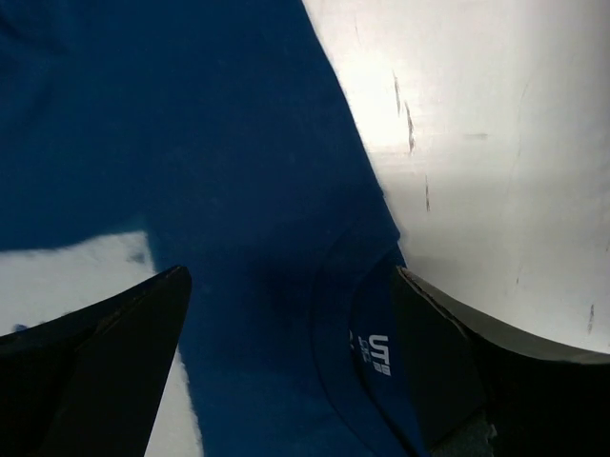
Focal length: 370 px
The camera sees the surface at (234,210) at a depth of 200 mm.
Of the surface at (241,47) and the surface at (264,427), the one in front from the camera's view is the surface at (241,47).
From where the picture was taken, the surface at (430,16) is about 182 mm away.
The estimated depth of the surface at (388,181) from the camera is 196 mm.
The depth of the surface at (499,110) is 184 mm.
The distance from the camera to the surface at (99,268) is 219 mm.
